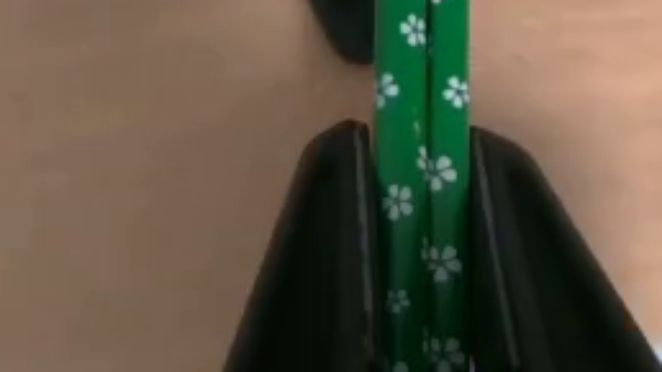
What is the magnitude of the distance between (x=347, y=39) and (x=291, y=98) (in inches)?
0.70

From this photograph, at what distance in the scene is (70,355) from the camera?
164 millimetres

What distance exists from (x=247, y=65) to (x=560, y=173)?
0.223 feet

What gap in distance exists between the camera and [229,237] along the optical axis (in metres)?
0.167

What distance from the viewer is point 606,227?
0.169 metres

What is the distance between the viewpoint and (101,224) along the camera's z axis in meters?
0.168

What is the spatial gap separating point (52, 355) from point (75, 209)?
2.9cm

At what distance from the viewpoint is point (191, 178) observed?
0.169m

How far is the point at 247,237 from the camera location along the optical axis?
167 millimetres

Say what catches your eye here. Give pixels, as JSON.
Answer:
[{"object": "chopsticks", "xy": [422, 50]}]

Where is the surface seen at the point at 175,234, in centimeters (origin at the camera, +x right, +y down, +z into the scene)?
(-3.1, 1.0, 16.7)

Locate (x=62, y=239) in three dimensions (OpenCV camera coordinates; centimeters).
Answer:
(-5.3, 1.1, 16.7)

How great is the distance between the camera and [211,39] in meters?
0.174

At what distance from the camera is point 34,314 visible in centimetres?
16.5
